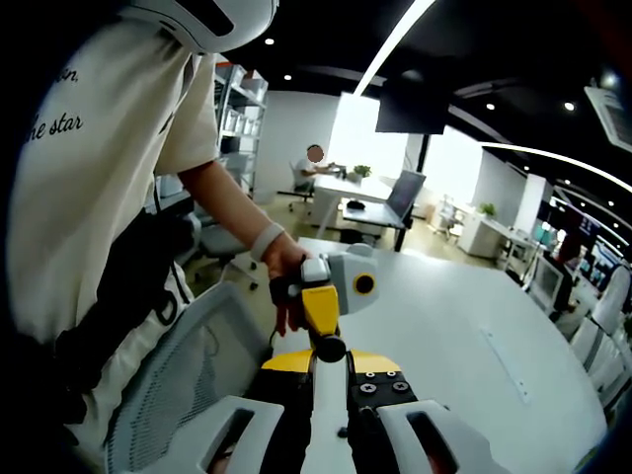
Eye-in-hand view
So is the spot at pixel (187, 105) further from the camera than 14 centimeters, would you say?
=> Yes
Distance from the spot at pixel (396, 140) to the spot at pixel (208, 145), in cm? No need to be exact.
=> Approximately 457 centimeters.
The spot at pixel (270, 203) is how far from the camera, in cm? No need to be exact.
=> The camera is 374 centimeters from the spot at pixel (270, 203).
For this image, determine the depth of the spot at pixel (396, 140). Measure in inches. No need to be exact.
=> The camera is 153 inches from the spot at pixel (396, 140).
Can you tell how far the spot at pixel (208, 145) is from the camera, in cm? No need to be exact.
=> Roughly 27 centimeters from the viewpoint.
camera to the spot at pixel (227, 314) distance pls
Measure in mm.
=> About 287 millimeters from the camera.
